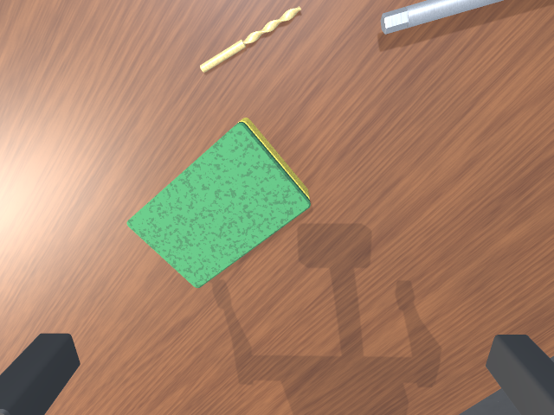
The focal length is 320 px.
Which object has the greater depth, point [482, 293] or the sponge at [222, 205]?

Point [482, 293].

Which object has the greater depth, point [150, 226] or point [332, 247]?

Point [332, 247].

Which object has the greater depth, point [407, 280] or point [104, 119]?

Point [407, 280].

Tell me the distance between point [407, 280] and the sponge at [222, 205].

~13.4 cm.

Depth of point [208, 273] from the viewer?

~18.6 cm.

